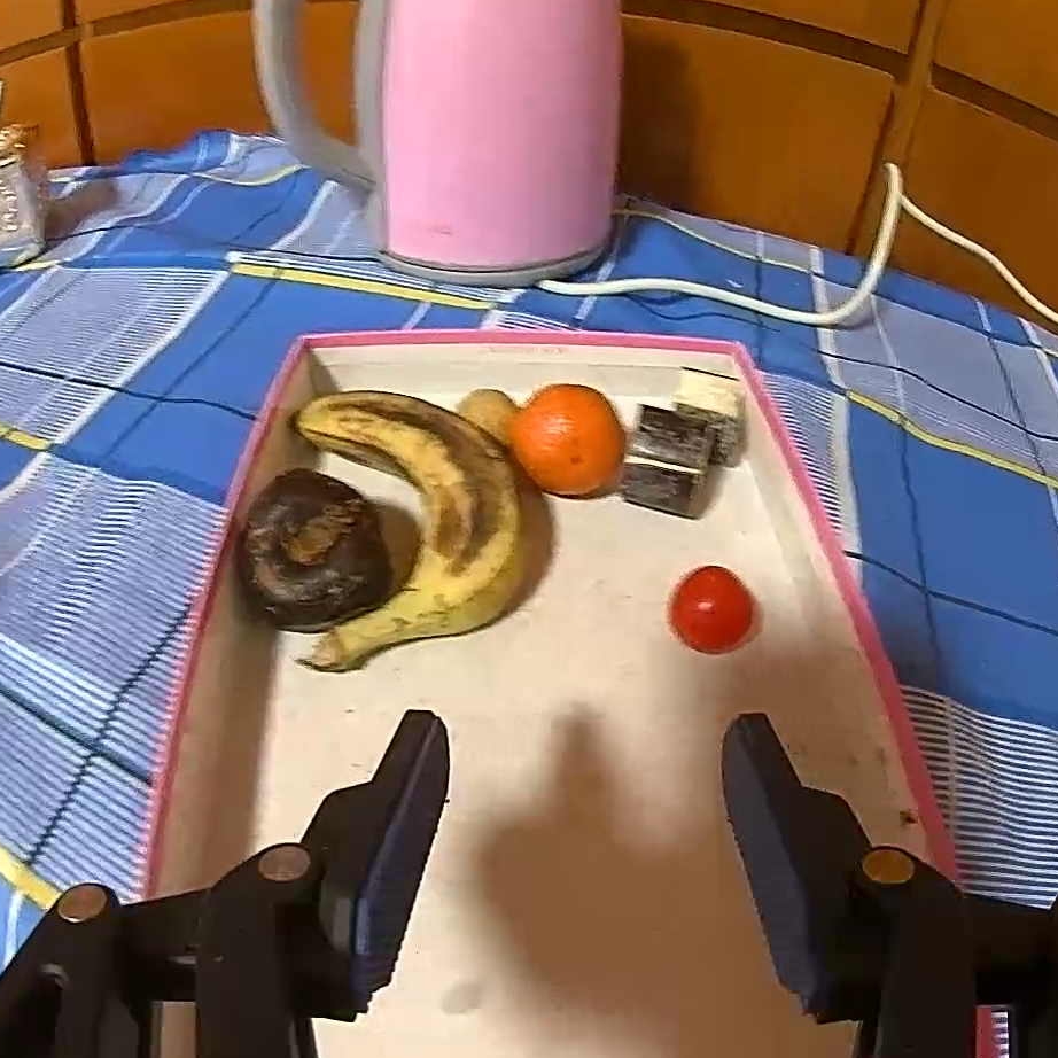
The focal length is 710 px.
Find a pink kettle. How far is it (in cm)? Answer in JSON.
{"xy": [482, 158], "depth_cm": 30.3}
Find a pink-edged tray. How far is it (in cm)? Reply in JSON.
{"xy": [584, 1044], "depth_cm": 13.4}
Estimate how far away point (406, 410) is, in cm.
23.9
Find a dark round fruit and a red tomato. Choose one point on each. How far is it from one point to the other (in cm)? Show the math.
Dark round fruit: pixel (310, 546), depth ≈ 19.5 cm
Red tomato: pixel (712, 609), depth ≈ 20.1 cm
Difference across the image ≈ 11.8 cm
Depth difference = 20.1 - 19.5 = 0.6 cm
Distance = √(difference across the image² + depth difference²) = √(11.8² + 0.6²) = 11.8 cm
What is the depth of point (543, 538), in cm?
24.0
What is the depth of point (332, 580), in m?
0.19
